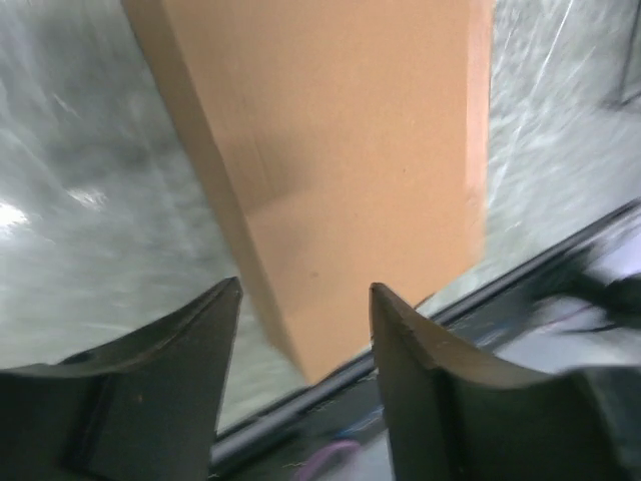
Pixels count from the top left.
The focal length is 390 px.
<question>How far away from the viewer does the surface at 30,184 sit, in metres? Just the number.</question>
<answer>0.180</answer>
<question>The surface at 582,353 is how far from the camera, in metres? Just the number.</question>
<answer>0.682</answer>
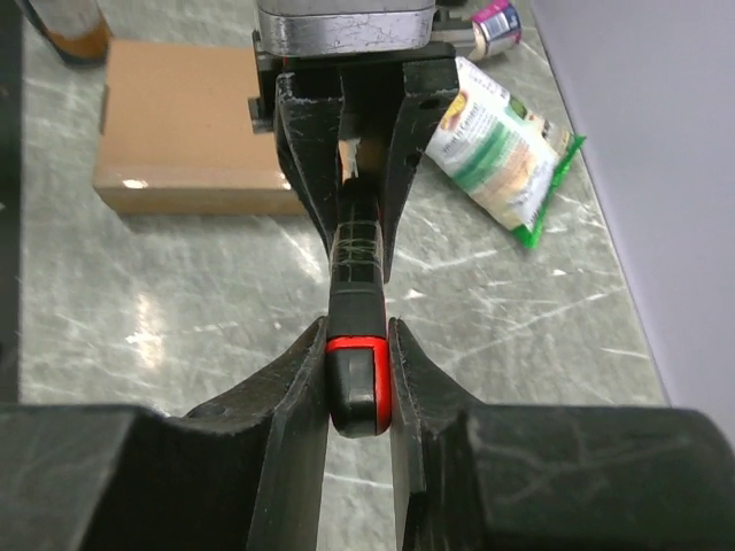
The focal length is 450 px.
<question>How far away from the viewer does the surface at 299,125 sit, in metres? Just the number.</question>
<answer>0.161</answer>
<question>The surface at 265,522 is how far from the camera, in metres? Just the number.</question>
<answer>0.064</answer>
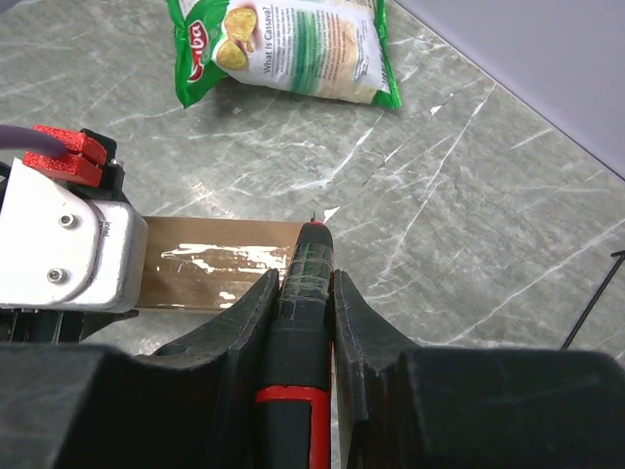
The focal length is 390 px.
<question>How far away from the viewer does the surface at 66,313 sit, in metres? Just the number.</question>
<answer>0.182</answer>
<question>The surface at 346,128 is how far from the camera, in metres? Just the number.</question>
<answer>0.482</answer>
